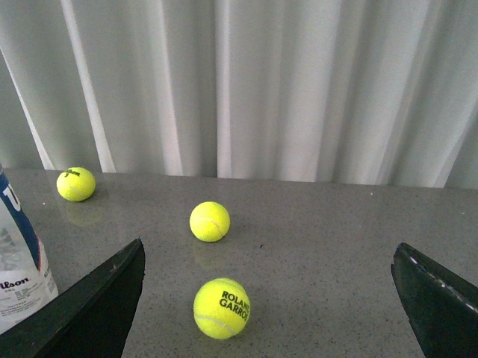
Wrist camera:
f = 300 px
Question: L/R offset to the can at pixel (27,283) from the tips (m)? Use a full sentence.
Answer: The TCP must translate sideways to align with the can at pixel (27,283), by 0.225 meters to the left.

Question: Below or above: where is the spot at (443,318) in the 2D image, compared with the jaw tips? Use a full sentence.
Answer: The spot at (443,318) appears below the jaw tips in the 2D image.

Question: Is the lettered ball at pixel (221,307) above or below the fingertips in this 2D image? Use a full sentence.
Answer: In the 2D image, the lettered ball at pixel (221,307) is below the fingertips.

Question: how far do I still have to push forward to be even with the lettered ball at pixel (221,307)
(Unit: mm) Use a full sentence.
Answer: Projected onto the approach axis, the distance from the fingertips to the lettered ball at pixel (221,307) comes to 133 millimeters.

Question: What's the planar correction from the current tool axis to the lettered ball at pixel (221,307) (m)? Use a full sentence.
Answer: The gripper should go 0.028 meters to the left and 0.206 meters down.

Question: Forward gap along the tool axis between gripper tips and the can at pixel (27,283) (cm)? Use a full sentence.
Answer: In the pointing direction, the distance still to close between the jaws and the can at pixel (27,283) is 13.2 centimeters.

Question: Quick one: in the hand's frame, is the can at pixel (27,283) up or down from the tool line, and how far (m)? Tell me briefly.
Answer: The gripper should go 0.170 meters down.

